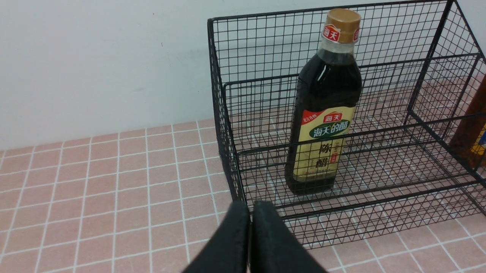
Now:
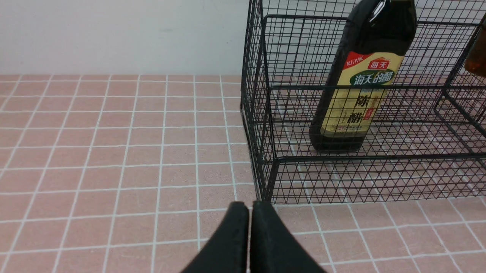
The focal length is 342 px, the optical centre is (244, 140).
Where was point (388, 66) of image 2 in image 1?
[342, 117]
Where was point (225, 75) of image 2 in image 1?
[201, 120]
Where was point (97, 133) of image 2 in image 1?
[86, 202]
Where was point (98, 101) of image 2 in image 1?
[82, 167]
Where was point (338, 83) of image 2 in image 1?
[300, 138]
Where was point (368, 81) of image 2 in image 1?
[326, 132]
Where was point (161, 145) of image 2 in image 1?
[148, 205]
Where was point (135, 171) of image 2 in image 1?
[126, 238]
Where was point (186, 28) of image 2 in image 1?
[157, 85]
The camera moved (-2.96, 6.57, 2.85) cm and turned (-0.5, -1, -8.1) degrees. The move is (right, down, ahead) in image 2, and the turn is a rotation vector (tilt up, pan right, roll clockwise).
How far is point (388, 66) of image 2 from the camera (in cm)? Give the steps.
Match in image 1: (342, 117)
Lens distortion: small
Without the rotation = (342, 117) rotated by (0.5, 1, 8.1) degrees = (351, 128)
Shift in y = 128 - 66 = 62 px
Pixels from centre = 128 - 140 = -12 px
Depth = (focal length * move down - pixels from centre * move ahead) / shift = (342 * 6.57 - (-12) * 2.85) / 62 = (2246.94 - (-34.2)) / 62 = 2281.14 / 62 = 36.8 cm
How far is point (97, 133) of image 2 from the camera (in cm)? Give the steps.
Match in image 1: (86, 202)
Lens distortion: small
Without the rotation = (86, 202) rotated by (0.5, 1, 8.1) degrees = (87, 176)
Shift in y = 176 - 133 = 43 px
Pixels from centre = 176 - 140 = 36 px
Depth = (focal length * move down - pixels from centre * move ahead) / shift = (342 * 6.57 - 36 * 2.85) / 43 = (2246.94 - 102.6) / 43 = 2144.34 / 43 = 49.9 cm
